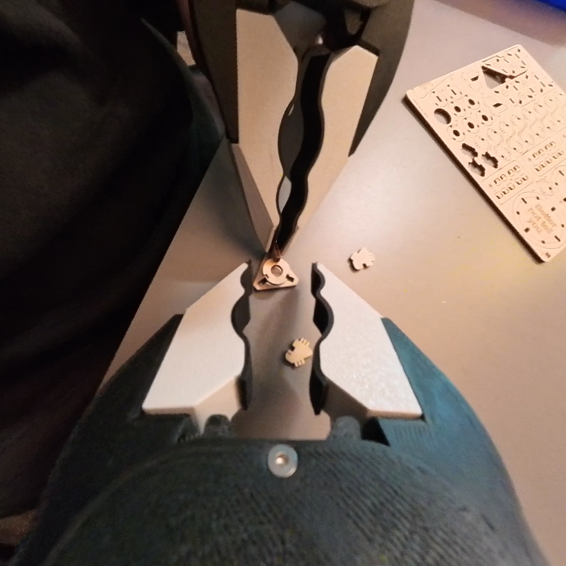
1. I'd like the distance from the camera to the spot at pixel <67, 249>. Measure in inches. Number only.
5.4
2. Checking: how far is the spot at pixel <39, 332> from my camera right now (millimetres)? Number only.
144
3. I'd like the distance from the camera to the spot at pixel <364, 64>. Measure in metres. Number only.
0.111
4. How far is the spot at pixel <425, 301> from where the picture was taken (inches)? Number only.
7.1
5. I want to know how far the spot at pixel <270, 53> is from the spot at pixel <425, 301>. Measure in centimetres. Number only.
16.8
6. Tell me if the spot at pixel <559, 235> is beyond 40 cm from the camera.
Nope
